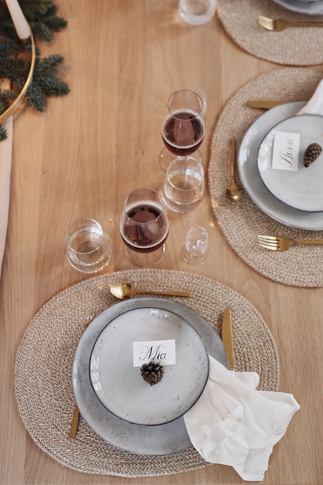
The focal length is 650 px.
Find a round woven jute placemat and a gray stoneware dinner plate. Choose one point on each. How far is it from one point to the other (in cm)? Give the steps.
Round woven jute placemat: at (59, 355), depth ≈ 112.2 cm
Gray stoneware dinner plate: at (111, 421), depth ≈ 106.2 cm
Offset in the image plane ≈ 13.6 cm
Depth offset = 112.2 − 106.2 = 6.0 cm
Straight-line distance = √(offset in the image plane² + depth offset²) = √(13.6² + 6.0²) = 14.9 cm
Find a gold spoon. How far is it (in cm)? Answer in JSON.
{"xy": [132, 291], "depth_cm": 114.3}
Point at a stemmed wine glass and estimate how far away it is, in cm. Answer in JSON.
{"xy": [182, 126], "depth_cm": 116.0}
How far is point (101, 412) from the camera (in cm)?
106.8
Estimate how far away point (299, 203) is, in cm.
118.6
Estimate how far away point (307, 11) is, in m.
1.367
